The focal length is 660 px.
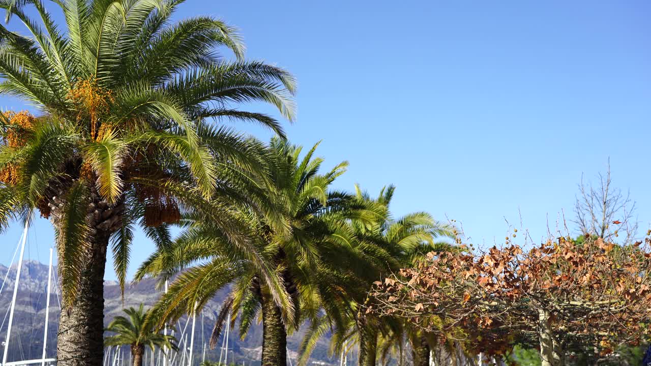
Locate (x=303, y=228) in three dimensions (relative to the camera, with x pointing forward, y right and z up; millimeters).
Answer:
(17312, -563, -1186)

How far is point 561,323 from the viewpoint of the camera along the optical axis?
37.2ft

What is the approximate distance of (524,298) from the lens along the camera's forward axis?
1102 cm

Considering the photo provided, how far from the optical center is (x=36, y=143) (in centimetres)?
948

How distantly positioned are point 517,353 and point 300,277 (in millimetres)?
6500

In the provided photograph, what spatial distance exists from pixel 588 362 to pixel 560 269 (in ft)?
17.7

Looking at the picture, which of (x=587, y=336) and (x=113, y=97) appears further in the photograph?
(x=587, y=336)

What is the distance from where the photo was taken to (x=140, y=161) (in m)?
10.9

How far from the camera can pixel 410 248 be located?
22000 mm

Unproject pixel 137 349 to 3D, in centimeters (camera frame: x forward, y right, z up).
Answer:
(3522, -996, -883)

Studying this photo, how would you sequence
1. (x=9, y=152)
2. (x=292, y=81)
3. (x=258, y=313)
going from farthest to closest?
(x=258, y=313) → (x=292, y=81) → (x=9, y=152)

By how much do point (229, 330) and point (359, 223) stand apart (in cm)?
561

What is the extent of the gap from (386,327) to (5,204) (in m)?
13.6

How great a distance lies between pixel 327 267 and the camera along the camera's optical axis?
17.6 metres

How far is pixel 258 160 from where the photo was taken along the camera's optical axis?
1118cm

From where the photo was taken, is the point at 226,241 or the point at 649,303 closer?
the point at 649,303

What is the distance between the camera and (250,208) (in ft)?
40.2

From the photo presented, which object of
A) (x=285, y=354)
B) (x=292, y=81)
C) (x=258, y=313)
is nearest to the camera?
(x=292, y=81)

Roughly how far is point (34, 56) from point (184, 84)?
238cm

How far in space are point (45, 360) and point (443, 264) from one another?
43.0m

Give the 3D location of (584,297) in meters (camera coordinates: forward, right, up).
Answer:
(10.65, 4.14, -1.83)

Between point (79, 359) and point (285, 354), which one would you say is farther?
point (285, 354)

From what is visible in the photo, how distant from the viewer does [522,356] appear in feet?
58.6
